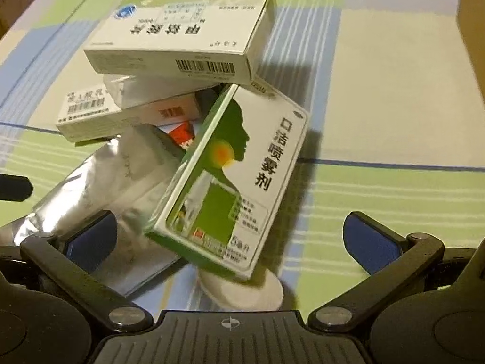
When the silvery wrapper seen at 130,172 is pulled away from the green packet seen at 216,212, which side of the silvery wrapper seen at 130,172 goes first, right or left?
Left.
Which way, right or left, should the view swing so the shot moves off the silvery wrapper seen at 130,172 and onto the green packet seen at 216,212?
Right.
